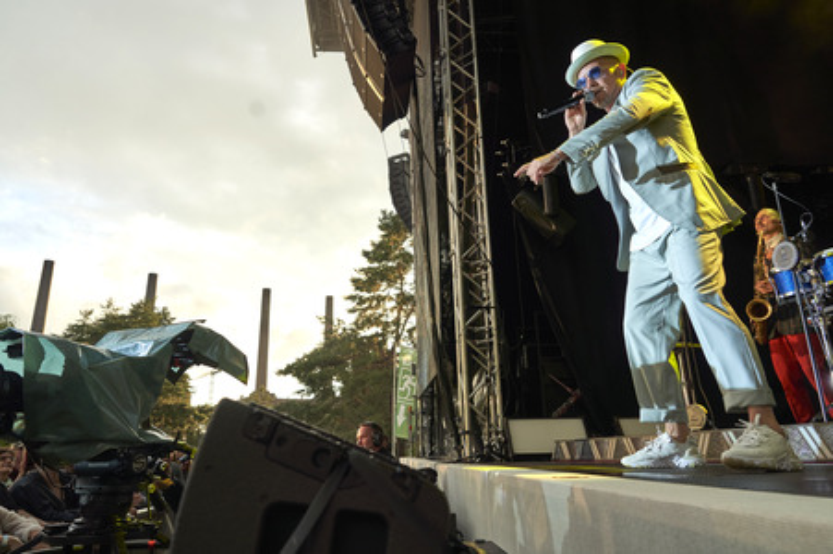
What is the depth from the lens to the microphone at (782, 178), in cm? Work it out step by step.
Edges: (762, 177), (802, 177)
Actual size across the line of sight ≈ 27.5 cm
Apparent size = 802 − 762 = 40 px
Focal length ≈ 550 px
Distance from the camera = focal length × actual size ÷ apparent size = 550 × 27.5 ÷ 40 = 378.1 cm
